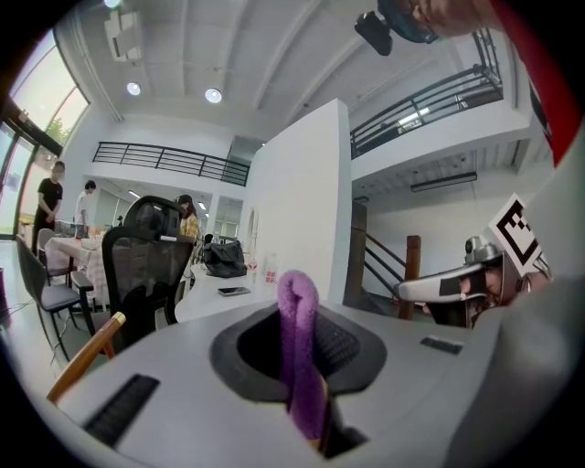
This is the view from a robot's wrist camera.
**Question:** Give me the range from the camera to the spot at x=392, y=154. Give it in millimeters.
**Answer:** 1661mm.

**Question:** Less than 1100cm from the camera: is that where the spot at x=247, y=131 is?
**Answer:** Yes

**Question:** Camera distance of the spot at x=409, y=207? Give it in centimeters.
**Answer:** Its depth is about 251.3cm.

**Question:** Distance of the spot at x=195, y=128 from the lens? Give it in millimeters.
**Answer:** Close to 3368mm.

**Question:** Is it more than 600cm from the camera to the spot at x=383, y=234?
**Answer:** No

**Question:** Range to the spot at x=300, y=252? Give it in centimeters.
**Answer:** Maybe 81.1cm.

